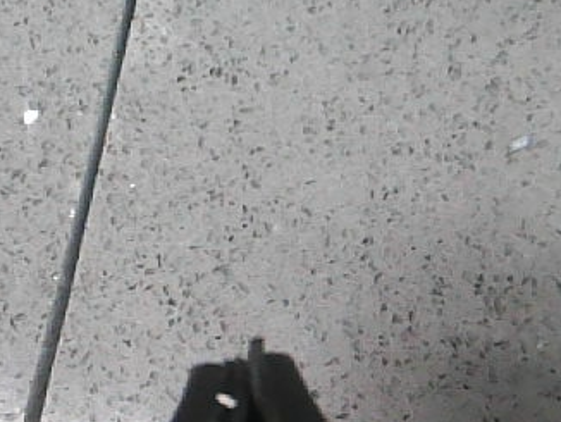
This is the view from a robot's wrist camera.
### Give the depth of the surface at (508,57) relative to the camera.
0.247 m, roughly.

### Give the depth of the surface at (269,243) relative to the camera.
0.238 m, roughly.

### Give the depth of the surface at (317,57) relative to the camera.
0.250 m, roughly.

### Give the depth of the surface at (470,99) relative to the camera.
0.245 m, roughly.

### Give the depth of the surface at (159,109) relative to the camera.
0.249 m, roughly.

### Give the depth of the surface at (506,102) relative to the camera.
0.244 m, roughly.

